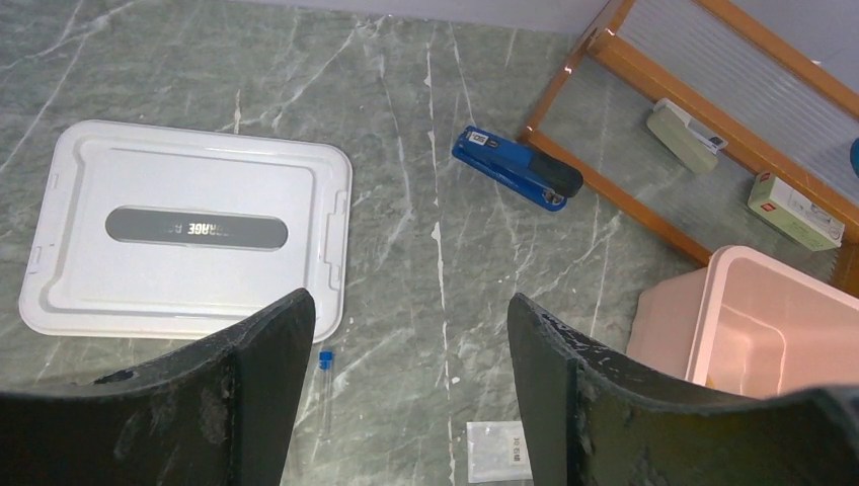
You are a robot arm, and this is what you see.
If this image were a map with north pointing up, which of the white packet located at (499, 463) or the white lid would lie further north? the white lid
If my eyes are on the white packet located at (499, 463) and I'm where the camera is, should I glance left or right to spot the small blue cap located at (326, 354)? left
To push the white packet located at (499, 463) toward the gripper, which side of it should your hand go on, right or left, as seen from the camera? right
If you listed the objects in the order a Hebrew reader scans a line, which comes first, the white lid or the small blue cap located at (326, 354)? the small blue cap
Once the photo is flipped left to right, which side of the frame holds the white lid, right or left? right
